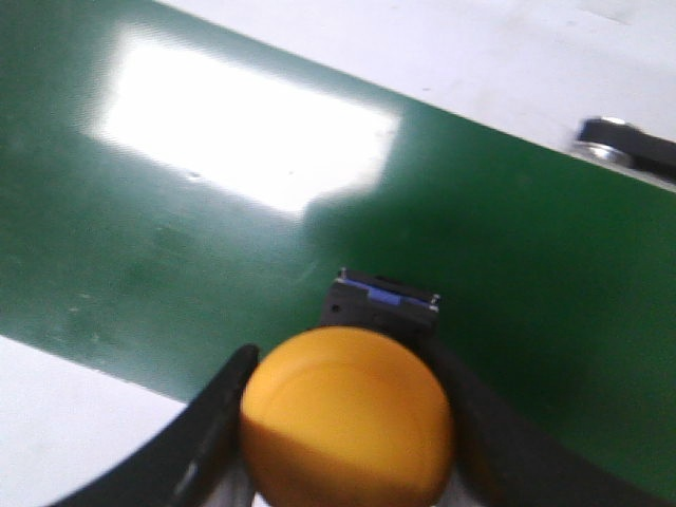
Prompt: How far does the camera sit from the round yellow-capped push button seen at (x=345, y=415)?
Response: 8.7 centimeters

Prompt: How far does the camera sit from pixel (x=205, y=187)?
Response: 21.4 centimeters

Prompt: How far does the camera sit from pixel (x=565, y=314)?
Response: 21.0 centimeters

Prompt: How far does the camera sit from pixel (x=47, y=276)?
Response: 21.9 centimeters

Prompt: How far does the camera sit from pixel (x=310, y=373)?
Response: 9.0 centimeters

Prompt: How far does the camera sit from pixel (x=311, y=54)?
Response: 28.1 centimeters

